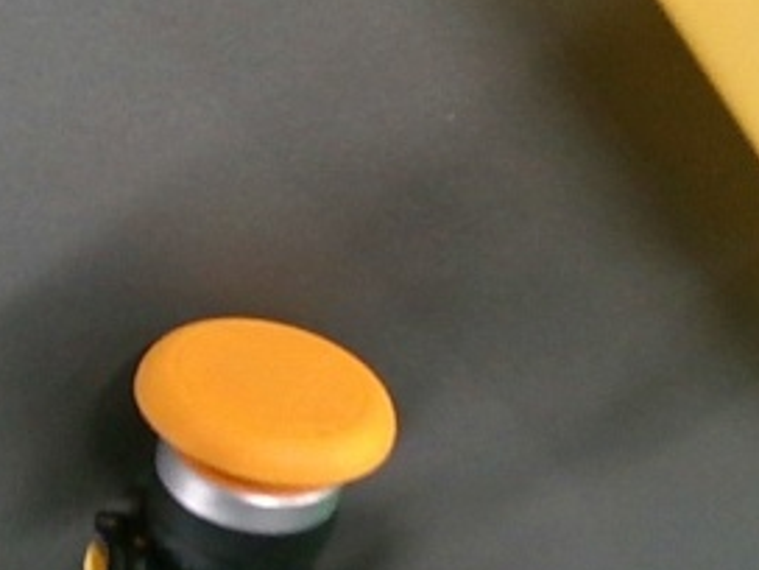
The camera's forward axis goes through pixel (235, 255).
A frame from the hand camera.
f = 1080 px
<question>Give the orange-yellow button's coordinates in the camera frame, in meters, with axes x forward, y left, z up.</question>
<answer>(0.160, -0.004, -0.022)</answer>
